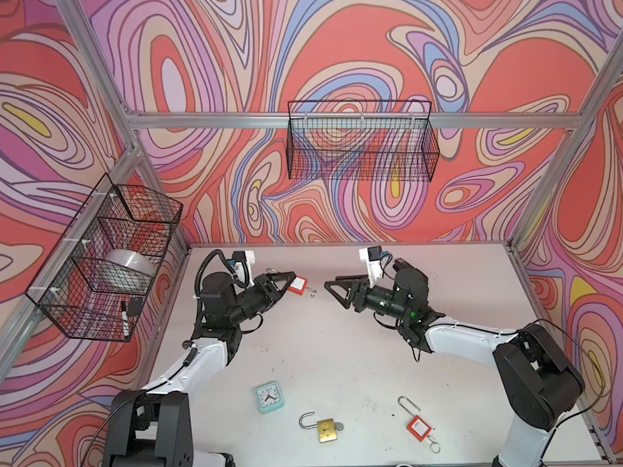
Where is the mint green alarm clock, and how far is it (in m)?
(270, 399), 0.856 m
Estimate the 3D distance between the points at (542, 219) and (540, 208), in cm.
4.1
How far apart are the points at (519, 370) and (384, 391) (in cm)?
45.4
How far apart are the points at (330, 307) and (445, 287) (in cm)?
38.2
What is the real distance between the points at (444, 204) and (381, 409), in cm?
70.4
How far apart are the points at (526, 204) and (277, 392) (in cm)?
100.3
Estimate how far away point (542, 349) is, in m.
0.515
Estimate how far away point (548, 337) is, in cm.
52.6
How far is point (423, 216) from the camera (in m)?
1.204
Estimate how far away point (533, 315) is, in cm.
105.8
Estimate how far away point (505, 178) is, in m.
1.112
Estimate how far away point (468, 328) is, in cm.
61.5
